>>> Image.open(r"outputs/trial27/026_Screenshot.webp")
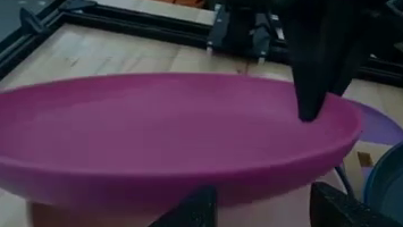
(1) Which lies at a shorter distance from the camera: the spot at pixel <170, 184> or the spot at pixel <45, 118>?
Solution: the spot at pixel <170, 184>
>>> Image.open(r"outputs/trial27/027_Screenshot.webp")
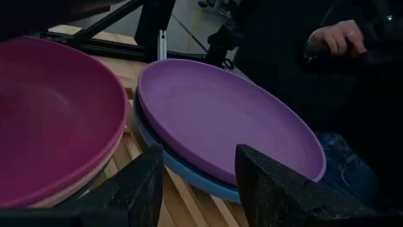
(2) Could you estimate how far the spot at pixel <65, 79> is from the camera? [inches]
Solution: 9.1 inches
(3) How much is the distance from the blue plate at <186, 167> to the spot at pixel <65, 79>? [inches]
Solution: 5.3 inches
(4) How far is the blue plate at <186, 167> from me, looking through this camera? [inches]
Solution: 7.6 inches
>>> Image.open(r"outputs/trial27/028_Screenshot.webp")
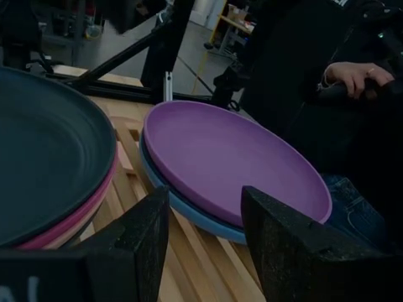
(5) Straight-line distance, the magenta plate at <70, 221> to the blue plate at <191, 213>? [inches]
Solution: 3.3 inches
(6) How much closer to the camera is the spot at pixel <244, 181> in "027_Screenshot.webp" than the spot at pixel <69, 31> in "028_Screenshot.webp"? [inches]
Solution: 119.2 inches
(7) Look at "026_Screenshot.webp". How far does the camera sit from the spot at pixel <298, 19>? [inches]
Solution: 8.9 inches
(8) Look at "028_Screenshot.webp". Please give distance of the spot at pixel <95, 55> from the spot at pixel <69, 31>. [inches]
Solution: 15.2 inches
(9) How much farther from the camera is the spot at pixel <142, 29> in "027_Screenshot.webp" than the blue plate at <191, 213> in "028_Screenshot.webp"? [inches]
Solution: 25.1 inches
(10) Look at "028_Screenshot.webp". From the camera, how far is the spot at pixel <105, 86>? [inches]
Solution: 30.5 inches
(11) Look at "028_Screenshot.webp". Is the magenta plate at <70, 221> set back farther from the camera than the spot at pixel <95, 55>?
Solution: no
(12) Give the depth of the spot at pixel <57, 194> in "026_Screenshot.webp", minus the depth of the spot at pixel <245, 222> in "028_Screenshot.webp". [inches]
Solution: 1.0 inches
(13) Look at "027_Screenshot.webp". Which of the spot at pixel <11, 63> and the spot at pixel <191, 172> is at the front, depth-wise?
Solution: the spot at pixel <191, 172>
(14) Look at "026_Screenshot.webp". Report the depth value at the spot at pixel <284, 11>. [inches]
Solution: 9.1 inches
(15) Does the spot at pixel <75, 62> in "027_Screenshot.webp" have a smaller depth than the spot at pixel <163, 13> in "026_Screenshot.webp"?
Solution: yes
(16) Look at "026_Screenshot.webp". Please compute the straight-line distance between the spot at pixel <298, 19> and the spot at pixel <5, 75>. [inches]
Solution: 22.8 inches
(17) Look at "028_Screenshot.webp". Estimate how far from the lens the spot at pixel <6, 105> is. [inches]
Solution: 8.4 inches
